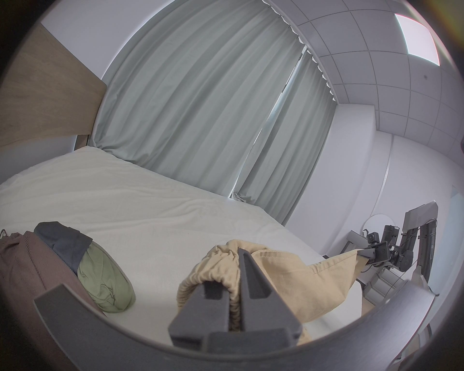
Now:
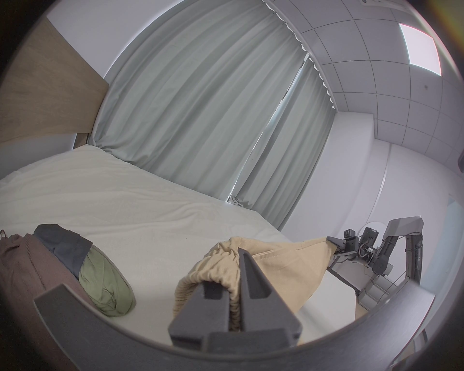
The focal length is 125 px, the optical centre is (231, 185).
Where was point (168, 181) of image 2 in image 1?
[170, 179]
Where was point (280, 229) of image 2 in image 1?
[284, 224]
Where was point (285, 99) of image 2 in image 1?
[284, 92]
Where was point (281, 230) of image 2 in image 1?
[285, 225]
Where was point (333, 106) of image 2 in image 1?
[333, 99]
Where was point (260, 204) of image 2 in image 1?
[263, 199]
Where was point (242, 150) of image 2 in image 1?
[242, 145]
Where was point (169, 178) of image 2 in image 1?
[170, 176]
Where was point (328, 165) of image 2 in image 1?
[330, 158]
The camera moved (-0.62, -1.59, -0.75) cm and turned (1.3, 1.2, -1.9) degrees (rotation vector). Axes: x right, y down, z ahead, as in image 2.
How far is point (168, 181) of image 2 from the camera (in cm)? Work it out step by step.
Match in image 1: (170, 179)
Lens distortion: small
Corrected for the turn = (170, 179) rotated by (-1.3, -1.2, 1.9) degrees = (167, 180)
Disparity in x = 167 − 168 = -1 px, too small to triangulate
Estimated depth ≈ 100.1 cm
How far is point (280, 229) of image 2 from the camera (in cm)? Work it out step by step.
Match in image 1: (284, 224)
Lens distortion: small
Corrected for the turn = (284, 224) rotated by (-1.3, -1.2, 1.9) degrees = (280, 228)
Disparity in y = 228 − 229 = -1 px, too small to triangulate
Estimated depth ≈ 213.3 cm
